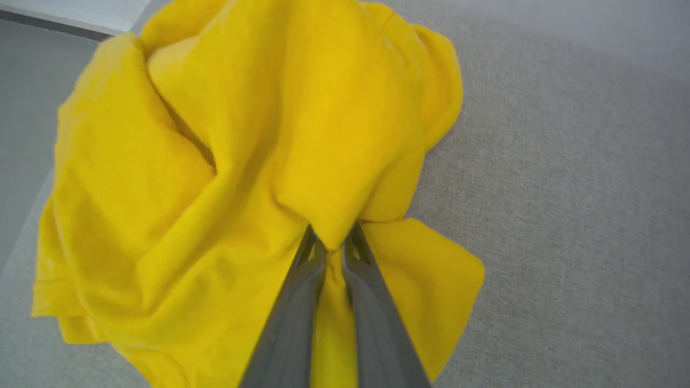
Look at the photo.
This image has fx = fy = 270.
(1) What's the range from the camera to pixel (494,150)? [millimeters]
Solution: Around 178 mm.
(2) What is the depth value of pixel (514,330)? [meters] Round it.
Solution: Its depth is about 0.14 m.
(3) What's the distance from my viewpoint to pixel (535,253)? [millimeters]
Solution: Around 154 mm.
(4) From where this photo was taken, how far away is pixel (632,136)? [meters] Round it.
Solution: It's roughly 0.19 m from the lens.
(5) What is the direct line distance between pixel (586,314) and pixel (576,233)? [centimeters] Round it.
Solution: The distance is about 5 cm.
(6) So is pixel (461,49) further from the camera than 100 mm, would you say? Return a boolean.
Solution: true
